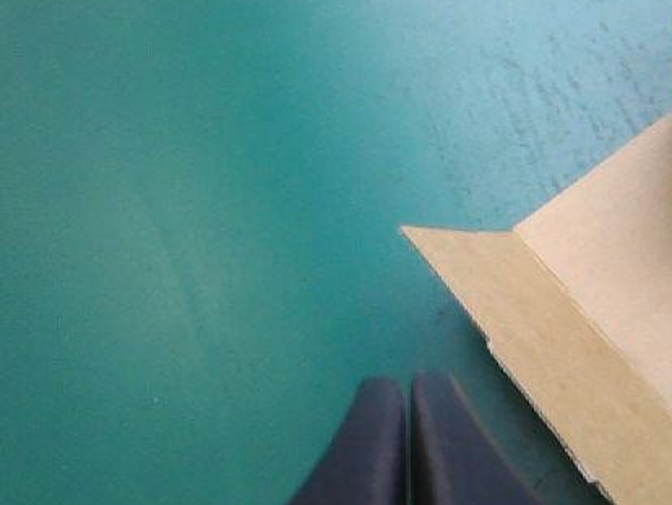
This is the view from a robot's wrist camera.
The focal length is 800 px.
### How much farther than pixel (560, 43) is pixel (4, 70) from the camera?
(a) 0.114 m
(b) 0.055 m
a

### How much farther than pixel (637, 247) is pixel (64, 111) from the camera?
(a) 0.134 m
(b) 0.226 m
a

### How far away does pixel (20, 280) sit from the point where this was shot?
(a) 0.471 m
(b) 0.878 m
a

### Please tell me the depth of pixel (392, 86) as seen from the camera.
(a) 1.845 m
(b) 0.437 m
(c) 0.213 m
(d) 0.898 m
b

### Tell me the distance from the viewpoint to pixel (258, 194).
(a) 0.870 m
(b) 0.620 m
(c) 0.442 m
c

